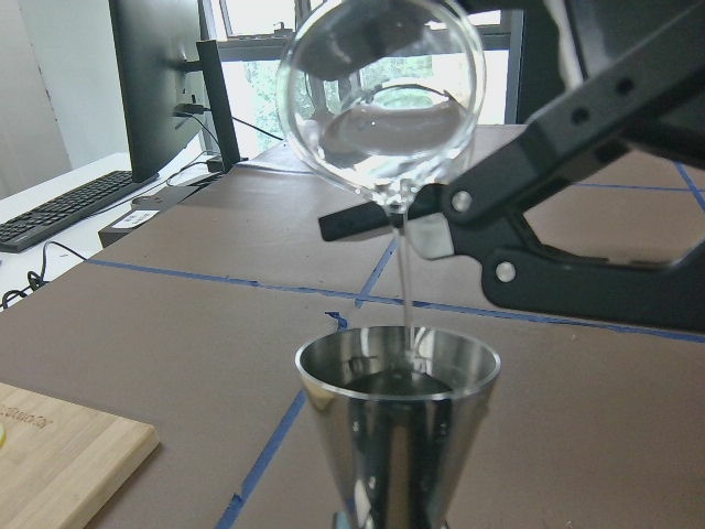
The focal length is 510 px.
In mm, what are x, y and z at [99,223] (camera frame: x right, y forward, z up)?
(-544, 1099, 95)

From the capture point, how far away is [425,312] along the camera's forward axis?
1.754ft

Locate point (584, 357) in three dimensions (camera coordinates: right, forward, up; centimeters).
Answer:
(20.5, 45.3, -8.0)

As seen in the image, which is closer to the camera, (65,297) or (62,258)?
(65,297)

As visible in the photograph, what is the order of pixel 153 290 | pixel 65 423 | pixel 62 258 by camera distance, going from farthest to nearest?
1. pixel 62 258
2. pixel 153 290
3. pixel 65 423

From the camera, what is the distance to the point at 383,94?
13.0 cm

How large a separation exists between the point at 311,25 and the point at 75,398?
17.24 inches

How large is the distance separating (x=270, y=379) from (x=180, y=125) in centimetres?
75.2

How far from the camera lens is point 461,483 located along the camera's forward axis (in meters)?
0.351

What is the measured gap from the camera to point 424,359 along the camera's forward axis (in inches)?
8.29

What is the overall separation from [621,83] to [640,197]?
2.506 ft

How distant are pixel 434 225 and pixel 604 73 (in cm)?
5.3

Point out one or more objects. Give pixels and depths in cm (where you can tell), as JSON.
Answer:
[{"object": "steel jigger", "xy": [397, 408], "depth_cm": 15.6}, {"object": "clear glass cup", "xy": [380, 95]}]

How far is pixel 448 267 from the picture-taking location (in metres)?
0.617

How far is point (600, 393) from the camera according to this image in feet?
1.354

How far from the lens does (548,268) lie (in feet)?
0.407

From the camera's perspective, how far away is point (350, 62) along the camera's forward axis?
13.0 centimetres

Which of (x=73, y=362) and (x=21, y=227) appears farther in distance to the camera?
(x=21, y=227)
